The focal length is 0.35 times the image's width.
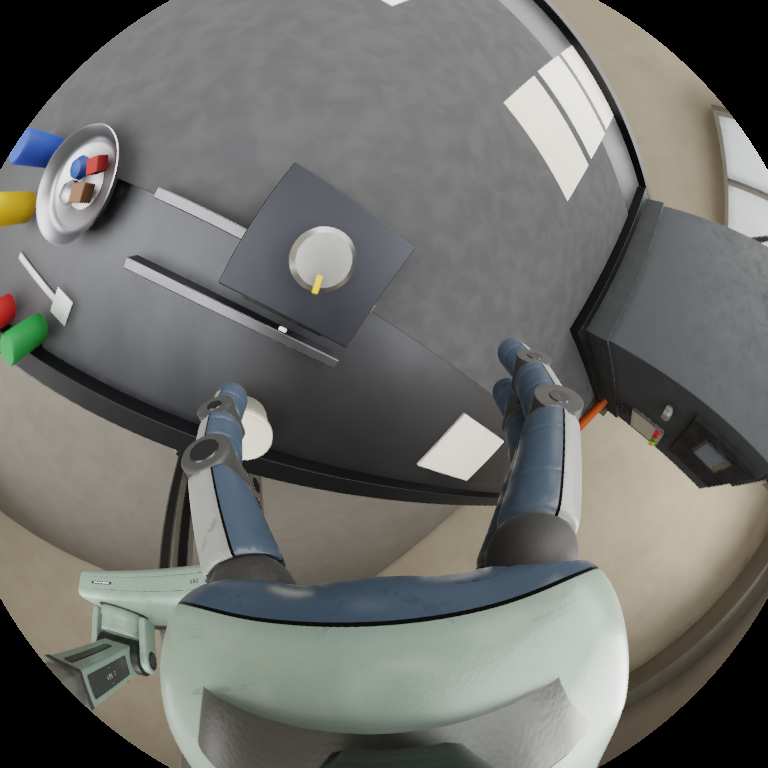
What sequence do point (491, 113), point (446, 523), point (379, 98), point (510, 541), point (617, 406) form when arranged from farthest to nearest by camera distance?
point (446, 523) → point (617, 406) → point (491, 113) → point (379, 98) → point (510, 541)

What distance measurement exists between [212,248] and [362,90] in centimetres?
31.9

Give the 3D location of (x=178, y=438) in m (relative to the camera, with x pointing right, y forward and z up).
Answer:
(-0.352, 0.353, -0.093)

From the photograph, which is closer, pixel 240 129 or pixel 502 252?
pixel 240 129

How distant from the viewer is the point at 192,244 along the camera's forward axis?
0.26m

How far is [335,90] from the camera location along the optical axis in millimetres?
200

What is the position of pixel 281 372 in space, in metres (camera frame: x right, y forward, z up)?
(-0.167, 0.410, 0.019)

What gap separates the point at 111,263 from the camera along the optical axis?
20.8cm

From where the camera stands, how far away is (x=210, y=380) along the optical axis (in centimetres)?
36.7

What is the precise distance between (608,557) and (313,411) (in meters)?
2.83

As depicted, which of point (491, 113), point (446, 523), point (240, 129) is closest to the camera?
point (240, 129)

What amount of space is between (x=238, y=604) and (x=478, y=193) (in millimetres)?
525

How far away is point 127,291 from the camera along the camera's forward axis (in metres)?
0.24

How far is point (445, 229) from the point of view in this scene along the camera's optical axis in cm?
37.6

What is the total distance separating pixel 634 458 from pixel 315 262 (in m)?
2.90

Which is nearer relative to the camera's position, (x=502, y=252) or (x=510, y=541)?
(x=510, y=541)

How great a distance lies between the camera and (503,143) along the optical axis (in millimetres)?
309

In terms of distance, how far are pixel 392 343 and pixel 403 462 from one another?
0.33 m

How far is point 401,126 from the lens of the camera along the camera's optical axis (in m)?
0.26

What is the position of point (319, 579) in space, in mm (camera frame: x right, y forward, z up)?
(-877, 2847, -2657)

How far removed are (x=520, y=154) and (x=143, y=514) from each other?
9.552ft

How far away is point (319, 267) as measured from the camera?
0.22 m

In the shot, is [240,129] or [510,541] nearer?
[510,541]
